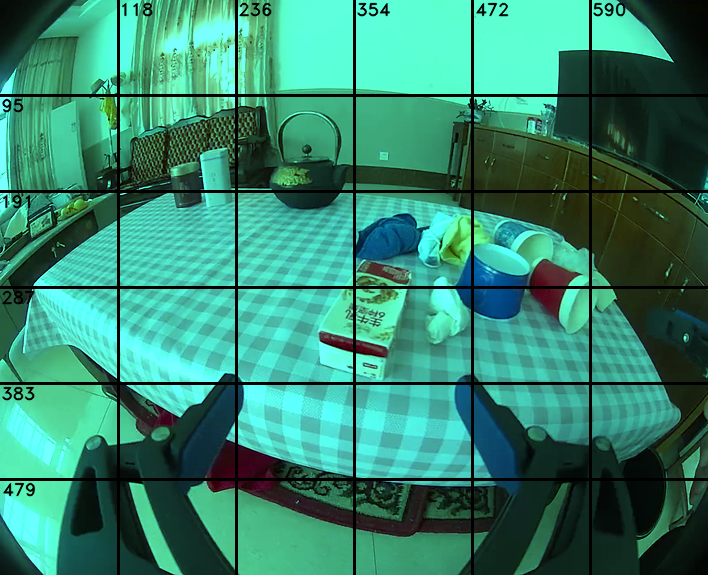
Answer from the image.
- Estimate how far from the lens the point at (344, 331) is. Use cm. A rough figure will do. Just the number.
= 18
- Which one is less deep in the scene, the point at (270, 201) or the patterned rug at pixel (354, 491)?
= patterned rug at pixel (354, 491)
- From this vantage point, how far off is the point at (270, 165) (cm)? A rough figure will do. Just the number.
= 237
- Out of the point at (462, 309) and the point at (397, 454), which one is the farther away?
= point at (462, 309)
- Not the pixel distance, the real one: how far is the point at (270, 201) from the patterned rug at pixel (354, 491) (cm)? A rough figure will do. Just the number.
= 60
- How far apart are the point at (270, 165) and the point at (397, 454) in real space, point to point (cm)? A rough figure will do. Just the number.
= 275
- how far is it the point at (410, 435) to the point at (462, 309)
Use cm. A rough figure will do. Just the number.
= 11
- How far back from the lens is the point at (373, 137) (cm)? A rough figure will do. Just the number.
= 225
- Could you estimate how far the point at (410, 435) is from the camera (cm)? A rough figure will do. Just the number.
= 17
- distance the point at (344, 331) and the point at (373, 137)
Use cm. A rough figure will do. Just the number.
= 263
